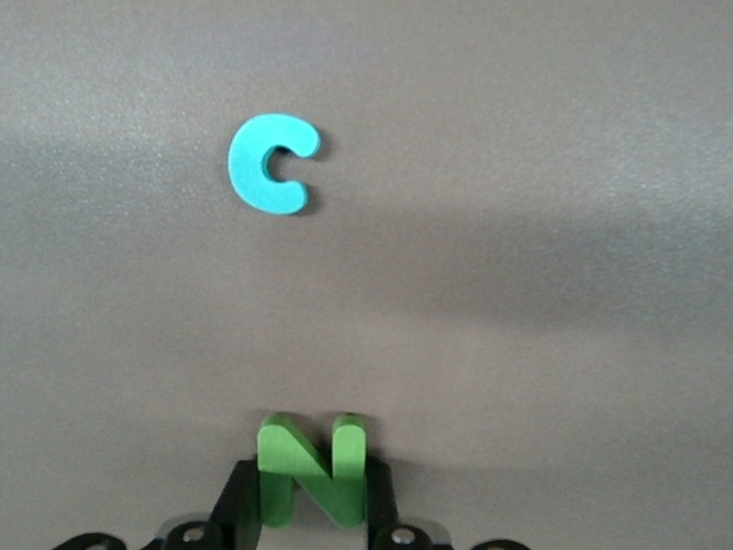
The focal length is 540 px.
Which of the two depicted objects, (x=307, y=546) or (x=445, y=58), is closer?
(x=445, y=58)

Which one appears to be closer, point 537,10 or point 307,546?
point 537,10

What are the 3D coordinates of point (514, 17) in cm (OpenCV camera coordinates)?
(3.6, -6.4, 13.9)

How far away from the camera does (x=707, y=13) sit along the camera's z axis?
137 millimetres

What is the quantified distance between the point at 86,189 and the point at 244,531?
0.333 feet

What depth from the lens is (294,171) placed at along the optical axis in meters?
0.145

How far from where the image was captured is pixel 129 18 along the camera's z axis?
0.142 meters

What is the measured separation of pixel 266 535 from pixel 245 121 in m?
0.121

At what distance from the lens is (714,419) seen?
15.1cm

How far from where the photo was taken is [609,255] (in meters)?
0.146

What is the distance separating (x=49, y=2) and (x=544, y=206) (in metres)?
0.140

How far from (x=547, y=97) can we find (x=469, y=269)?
0.048 metres

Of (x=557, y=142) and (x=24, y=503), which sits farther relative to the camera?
(x=24, y=503)

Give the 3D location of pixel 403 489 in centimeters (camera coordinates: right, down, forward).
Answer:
(1.1, 6.3, 15.7)

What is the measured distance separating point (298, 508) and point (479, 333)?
75mm

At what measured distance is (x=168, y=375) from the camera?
15.5 centimetres

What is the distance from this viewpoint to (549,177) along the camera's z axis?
14.3 cm

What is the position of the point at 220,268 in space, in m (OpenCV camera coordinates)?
(-0.041, -0.002, 0.150)

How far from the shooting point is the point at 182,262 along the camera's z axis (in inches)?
5.90

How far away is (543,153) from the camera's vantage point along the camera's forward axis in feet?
0.468
